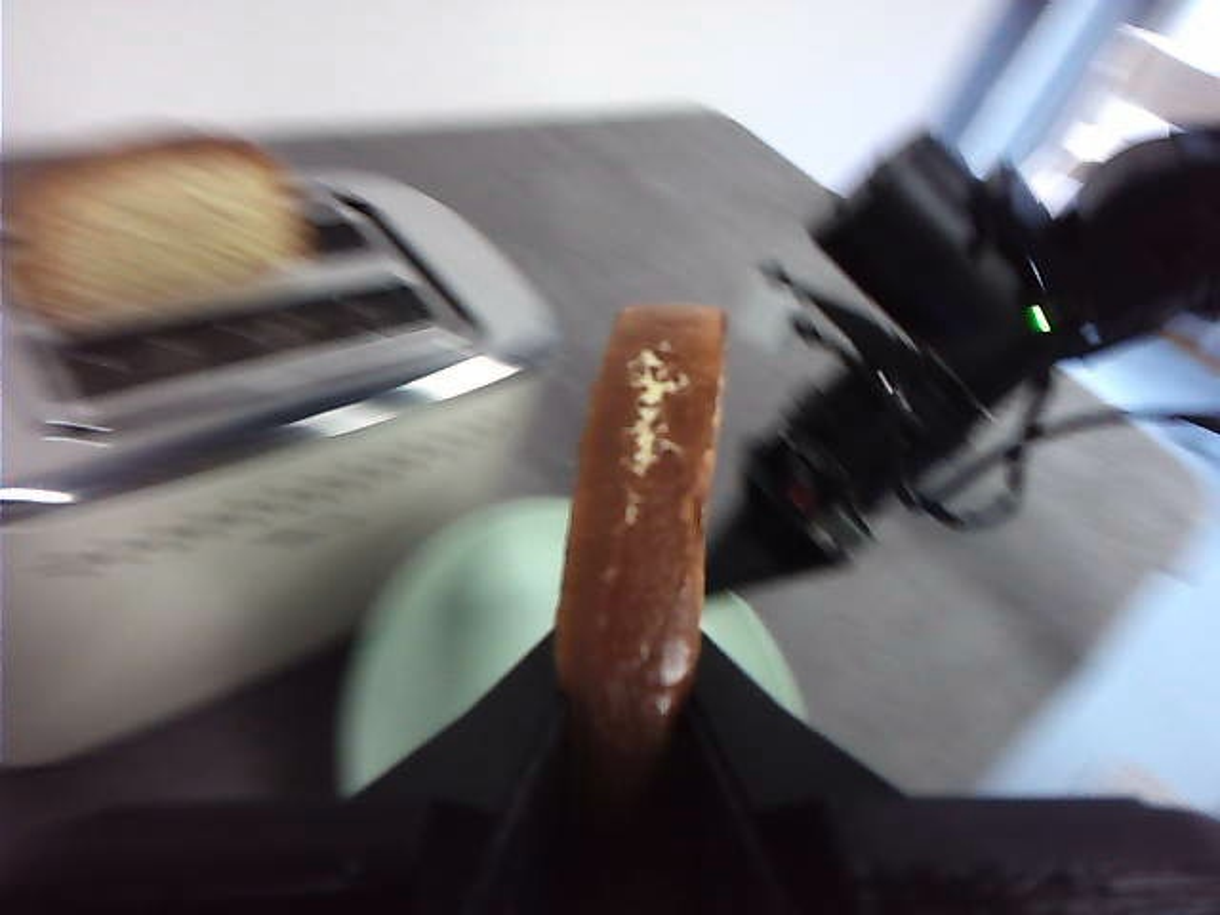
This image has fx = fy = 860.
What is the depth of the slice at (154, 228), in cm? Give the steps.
Actual span ≈ 6.1 cm
Edges: (135, 141), (172, 306)
Apparent span = sqrt((172 - 135)^2 + (306 - 141)^2) = 169 px
Distance from the camera = focal length * actual span / apparent span = 860 * 6.1 / 169 = 31.0 cm
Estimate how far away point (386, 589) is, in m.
0.42
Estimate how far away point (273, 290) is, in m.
0.36
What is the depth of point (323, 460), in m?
0.32
